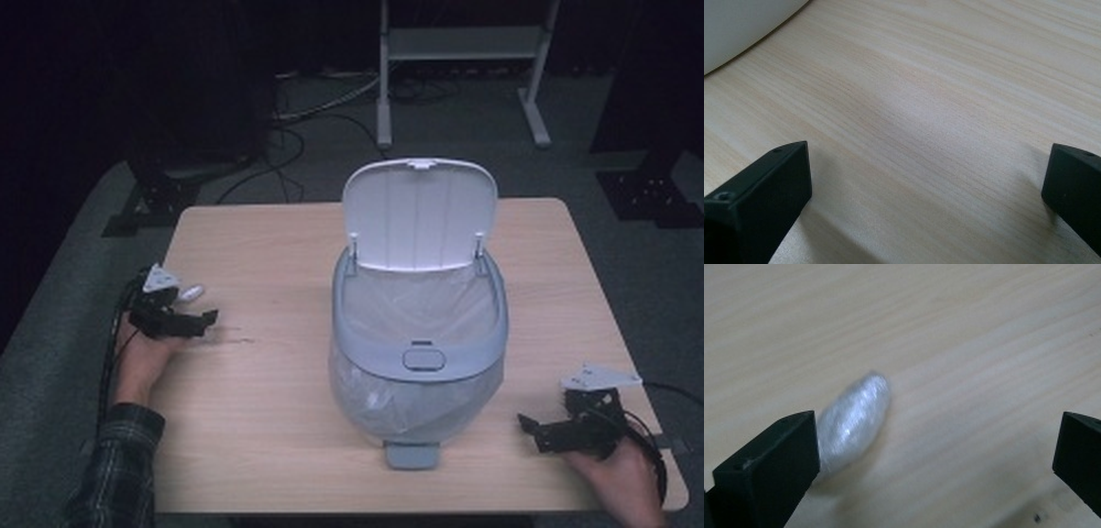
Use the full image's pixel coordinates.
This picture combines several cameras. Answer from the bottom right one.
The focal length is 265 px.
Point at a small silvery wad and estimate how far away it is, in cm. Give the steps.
Location: (856, 419)
Endpoints: (826, 407), (865, 447)
Size in the image = sqrt((865 - 826)^2 + (447 - 407)^2) = 56 px
True size ≈ 2.6 cm
Distance from the camera = focal length * true size / size in the image = 265 * 2.6 / 56 = 12.3 cm
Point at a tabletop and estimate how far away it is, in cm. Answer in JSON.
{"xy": [994, 337], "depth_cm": 15.5}
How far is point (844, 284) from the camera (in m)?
0.196
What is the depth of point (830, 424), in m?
0.117
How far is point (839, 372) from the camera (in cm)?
14.8
